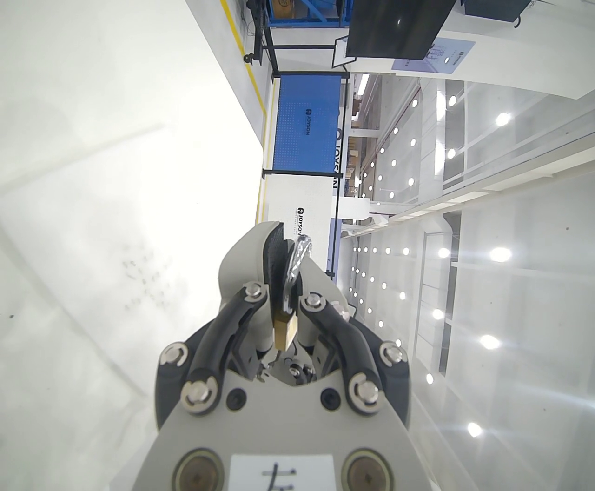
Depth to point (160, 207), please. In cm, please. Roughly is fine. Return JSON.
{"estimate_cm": 27}

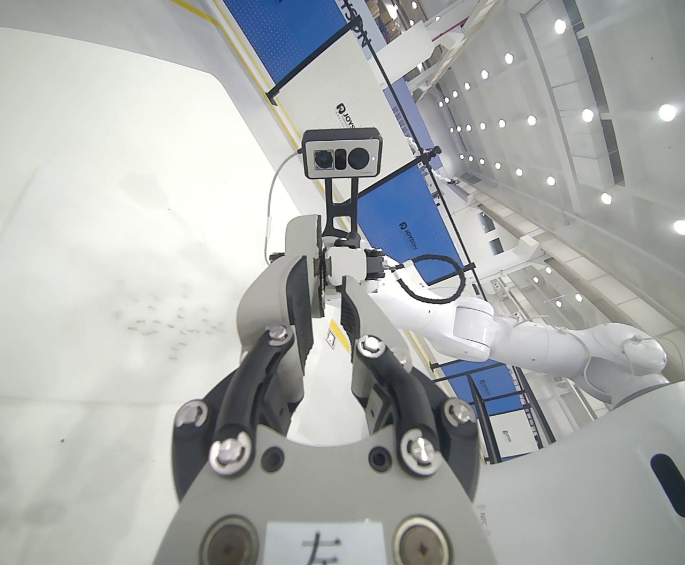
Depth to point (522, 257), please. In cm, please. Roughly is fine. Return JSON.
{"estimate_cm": 575}

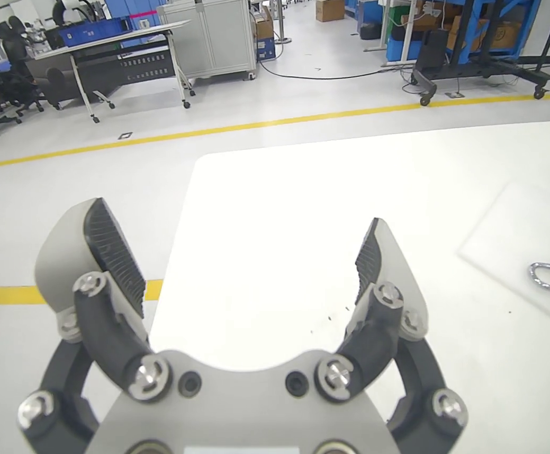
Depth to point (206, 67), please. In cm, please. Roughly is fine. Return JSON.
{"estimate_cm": 265}

